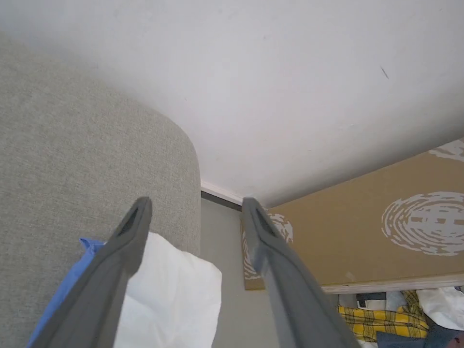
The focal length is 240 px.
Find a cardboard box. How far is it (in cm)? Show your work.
Location: (408, 223)
Endpoints: (388, 166), (428, 276)
Size in pixels = √((428 − 388)² + (276 − 166)²) = 117 px
Real size ≈ 23.4 cm
Distance from the camera = focal length × real size ÷ size in pixels = 240 × 23.4 ÷ 117 = 48.0 cm
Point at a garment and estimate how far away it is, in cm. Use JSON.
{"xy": [404, 323], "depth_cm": 82.0}
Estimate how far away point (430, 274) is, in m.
0.426
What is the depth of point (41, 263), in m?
0.187
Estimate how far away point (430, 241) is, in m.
0.436
